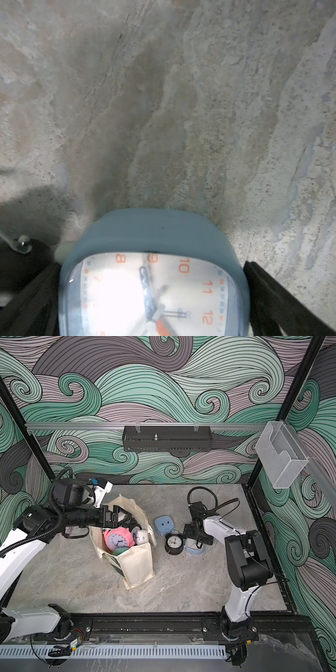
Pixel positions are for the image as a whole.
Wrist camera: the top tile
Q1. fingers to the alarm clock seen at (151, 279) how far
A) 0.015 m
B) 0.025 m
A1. A

